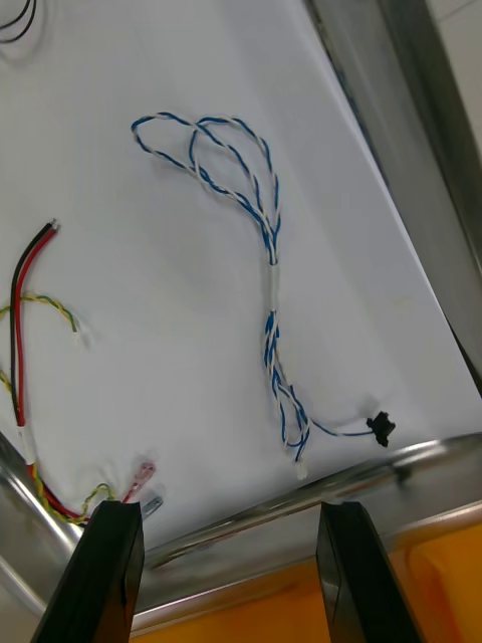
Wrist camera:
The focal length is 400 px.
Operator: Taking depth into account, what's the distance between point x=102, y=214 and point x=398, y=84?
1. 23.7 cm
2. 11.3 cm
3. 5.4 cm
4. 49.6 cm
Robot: 2
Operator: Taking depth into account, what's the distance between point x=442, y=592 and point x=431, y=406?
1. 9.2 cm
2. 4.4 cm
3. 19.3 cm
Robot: 1
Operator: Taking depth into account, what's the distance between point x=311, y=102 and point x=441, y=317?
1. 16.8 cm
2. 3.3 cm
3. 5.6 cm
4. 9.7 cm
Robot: 4
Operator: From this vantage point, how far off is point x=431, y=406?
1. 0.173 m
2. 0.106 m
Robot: 1
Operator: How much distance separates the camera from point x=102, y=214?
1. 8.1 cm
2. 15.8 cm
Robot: 2
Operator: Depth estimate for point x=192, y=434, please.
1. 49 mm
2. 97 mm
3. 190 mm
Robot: 3
